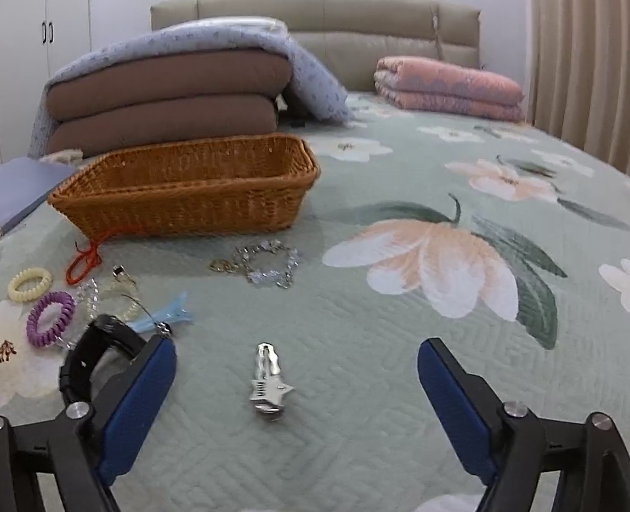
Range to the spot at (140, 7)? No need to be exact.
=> 144 centimeters
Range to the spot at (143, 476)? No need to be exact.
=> 13 centimeters
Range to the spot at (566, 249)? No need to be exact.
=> 31 centimeters
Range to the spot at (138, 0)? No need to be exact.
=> 141 centimeters
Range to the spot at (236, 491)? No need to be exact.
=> 13 centimeters
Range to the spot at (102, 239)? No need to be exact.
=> 30 centimeters
